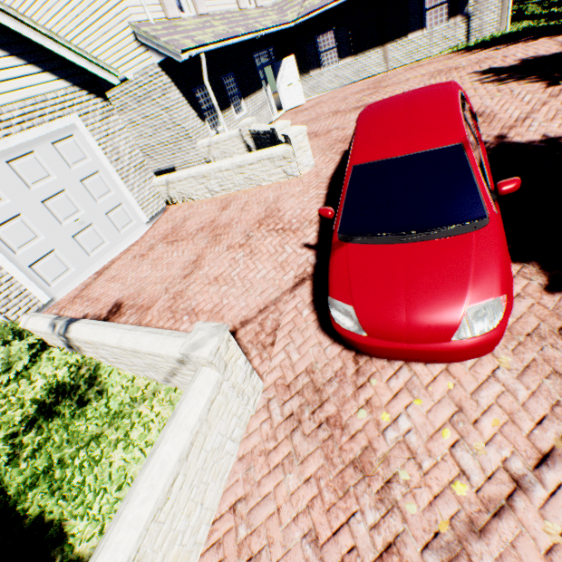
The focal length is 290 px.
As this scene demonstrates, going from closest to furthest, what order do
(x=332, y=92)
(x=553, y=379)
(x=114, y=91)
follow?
1. (x=553, y=379)
2. (x=114, y=91)
3. (x=332, y=92)

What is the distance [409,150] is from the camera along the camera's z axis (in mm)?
3520

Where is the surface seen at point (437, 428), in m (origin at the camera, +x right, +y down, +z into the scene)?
(1.60, 1.51, 3.00)

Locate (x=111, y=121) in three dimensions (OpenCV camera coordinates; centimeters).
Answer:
(-453, -429, 769)

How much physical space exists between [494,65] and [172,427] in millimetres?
11743

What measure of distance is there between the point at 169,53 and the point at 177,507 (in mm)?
10692

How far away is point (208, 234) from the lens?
6922 millimetres

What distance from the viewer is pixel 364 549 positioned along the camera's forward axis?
263 centimetres

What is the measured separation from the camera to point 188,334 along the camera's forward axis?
376 cm

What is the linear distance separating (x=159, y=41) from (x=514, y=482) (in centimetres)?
1166

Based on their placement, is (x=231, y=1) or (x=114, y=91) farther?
(x=231, y=1)

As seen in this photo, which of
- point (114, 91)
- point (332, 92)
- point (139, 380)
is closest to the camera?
point (139, 380)

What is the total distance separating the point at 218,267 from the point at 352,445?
3.87 metres

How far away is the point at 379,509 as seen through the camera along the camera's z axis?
2.77m

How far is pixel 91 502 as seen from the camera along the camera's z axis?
3764 mm

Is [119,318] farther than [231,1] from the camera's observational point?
No

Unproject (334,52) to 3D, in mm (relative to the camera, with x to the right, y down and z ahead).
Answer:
(3362, -14540, 18316)

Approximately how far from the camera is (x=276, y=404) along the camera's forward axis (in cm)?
382

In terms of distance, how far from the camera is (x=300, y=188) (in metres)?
6.57

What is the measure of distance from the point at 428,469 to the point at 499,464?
0.60m

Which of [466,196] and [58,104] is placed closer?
[466,196]

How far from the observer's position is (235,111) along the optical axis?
1273cm

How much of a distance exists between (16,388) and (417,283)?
7062mm
